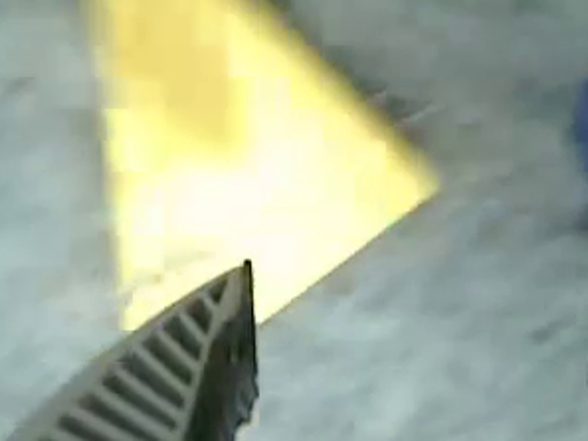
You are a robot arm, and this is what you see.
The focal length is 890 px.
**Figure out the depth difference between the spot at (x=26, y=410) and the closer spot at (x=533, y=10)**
Close to 0.040 m.

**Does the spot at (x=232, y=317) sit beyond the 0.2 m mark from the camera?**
Nope.

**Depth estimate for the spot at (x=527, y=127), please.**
I'd say 0.144 m.

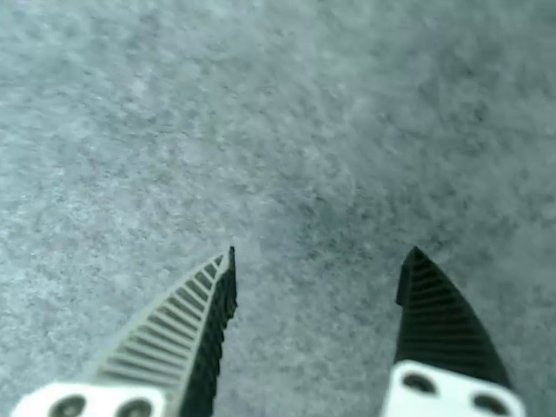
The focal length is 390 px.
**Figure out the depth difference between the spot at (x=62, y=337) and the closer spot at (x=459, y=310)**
Close to 0.073 m.

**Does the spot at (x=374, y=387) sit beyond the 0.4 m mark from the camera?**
Nope.

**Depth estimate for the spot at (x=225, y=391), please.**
I'd say 0.175 m.

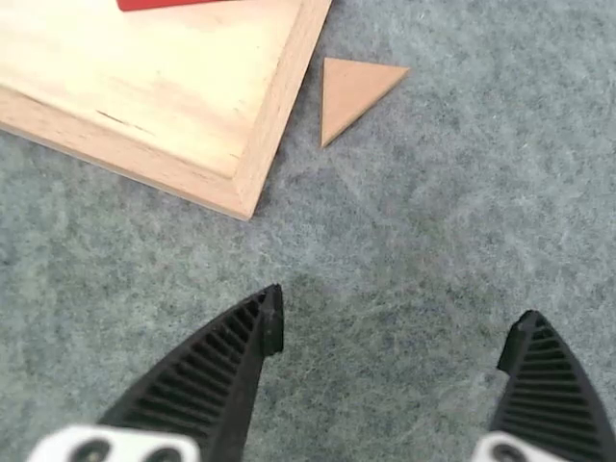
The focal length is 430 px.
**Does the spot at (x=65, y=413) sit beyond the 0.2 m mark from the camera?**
Nope.

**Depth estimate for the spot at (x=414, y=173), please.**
I'd say 0.179 m.

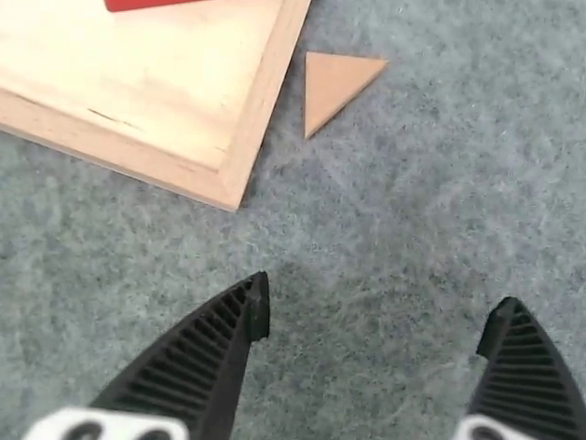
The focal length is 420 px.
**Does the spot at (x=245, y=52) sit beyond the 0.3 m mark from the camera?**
Nope.

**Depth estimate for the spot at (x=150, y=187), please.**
I'd say 0.152 m.

